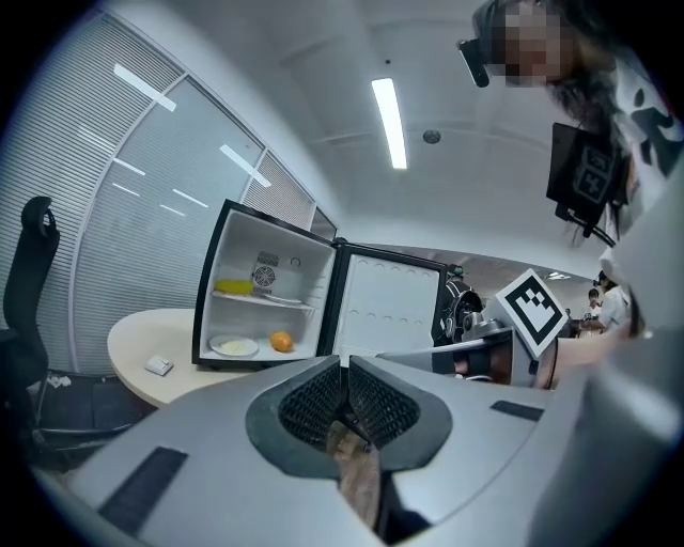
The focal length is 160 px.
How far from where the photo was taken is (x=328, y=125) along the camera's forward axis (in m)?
2.04

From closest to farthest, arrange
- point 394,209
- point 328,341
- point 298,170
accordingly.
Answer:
point 328,341
point 298,170
point 394,209

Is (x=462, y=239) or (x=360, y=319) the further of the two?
(x=462, y=239)

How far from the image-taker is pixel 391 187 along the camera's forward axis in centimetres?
287.9

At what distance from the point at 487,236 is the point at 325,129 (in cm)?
322.1

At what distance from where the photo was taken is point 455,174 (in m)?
2.31

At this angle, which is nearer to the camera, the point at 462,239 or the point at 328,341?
the point at 328,341

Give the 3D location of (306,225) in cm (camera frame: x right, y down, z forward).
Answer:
(-54.5, -71.3, 227.0)

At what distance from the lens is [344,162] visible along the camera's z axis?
8.706 feet

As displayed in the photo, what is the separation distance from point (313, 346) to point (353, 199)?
3.18 meters

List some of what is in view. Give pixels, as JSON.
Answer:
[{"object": "fridge", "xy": [267, 295]}]

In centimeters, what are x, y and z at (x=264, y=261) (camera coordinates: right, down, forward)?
(-32.0, -5.4, 61.5)

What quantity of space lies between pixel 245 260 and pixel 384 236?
2.58m

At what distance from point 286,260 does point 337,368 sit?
2.085 feet

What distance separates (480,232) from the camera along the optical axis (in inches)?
85.60

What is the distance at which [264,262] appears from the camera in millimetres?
615

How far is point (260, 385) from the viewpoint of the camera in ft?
0.21

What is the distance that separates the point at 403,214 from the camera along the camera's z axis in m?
2.73
